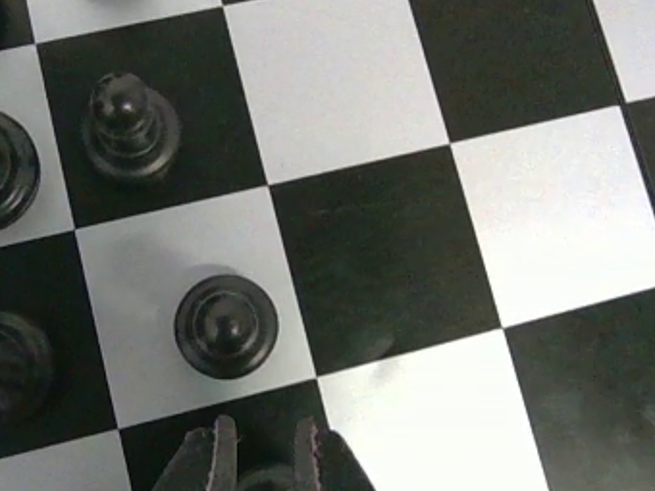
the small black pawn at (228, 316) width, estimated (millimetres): 15
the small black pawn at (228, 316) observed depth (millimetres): 110
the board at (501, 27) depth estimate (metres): 0.131
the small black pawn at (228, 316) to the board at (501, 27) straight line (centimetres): 7.0
